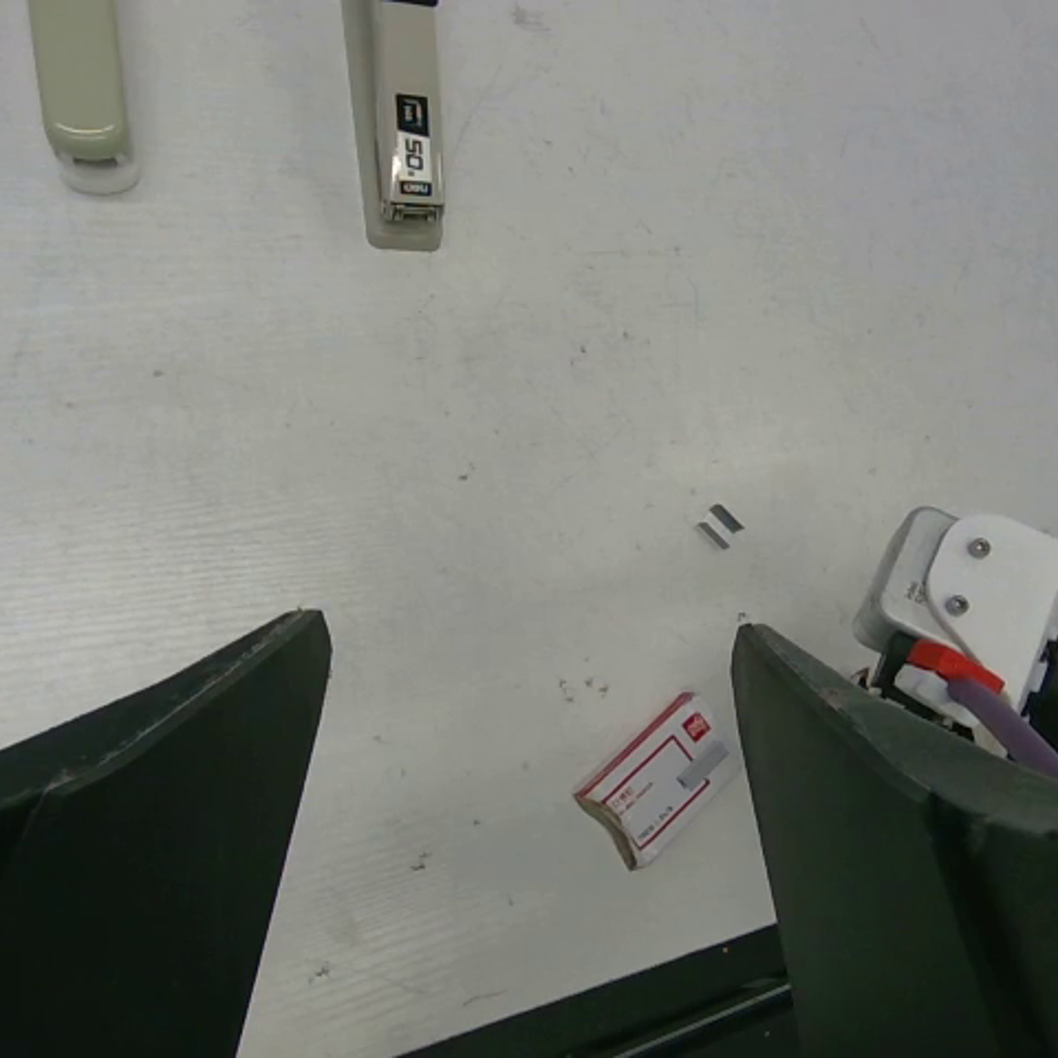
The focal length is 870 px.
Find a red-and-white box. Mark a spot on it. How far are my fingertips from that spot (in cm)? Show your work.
Where the fingertips would meet: at (526, 638), depth: about 14.9 cm
Red-and-white box: at (644, 792), depth: about 35.5 cm
Forward = object depth - fingertip depth = 35.5 - 14.9 = 20.6 cm
Right of the fingertips: about 4.2 cm
Down from the fingertips: about 8.7 cm
Straight-line distance = sqrt(forward^2 + right^2 + down^2) = sqrt(20.6^2 + 4.2^2 + 8.7^2) = 22.8 cm
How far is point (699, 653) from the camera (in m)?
0.388
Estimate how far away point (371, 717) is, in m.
0.336
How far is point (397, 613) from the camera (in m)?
0.346
